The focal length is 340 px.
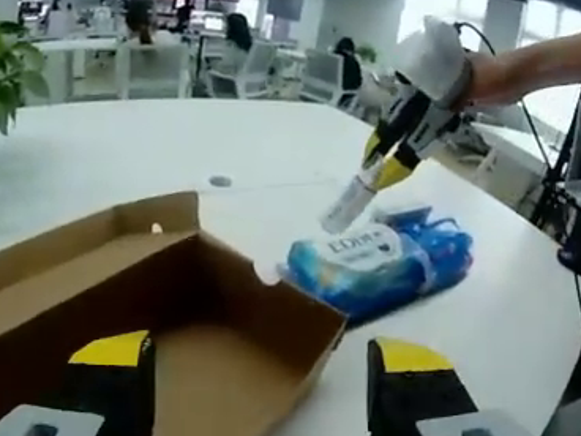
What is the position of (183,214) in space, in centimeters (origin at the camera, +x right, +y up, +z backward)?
(-9.9, 0.3, -30.3)

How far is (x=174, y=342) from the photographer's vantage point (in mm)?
278

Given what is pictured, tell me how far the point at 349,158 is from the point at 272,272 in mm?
482

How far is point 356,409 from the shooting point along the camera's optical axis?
0.260m

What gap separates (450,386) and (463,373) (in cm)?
30.0

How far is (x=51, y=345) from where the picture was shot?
183mm

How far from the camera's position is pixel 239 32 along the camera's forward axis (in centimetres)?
253.6

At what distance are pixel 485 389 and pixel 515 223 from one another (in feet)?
1.821

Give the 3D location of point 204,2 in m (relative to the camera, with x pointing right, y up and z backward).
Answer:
(-0.872, 2.319, -2.982)

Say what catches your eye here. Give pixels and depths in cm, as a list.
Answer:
- white round table (81,166): 51.1 cm
- brown cardboard shoe box (128,308): 24.5 cm
- soft blue-and-white wipes pack (373,261): 34.3 cm

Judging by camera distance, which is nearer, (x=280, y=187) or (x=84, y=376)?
(x=84, y=376)

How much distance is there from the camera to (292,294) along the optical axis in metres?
0.253

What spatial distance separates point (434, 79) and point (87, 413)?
0.341 meters

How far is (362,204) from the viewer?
40.1 cm

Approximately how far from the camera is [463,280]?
18.01 inches

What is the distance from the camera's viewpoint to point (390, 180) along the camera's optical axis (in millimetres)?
371

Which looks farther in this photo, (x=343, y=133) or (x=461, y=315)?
(x=343, y=133)

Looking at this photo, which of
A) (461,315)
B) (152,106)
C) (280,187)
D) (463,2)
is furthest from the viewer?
(463,2)
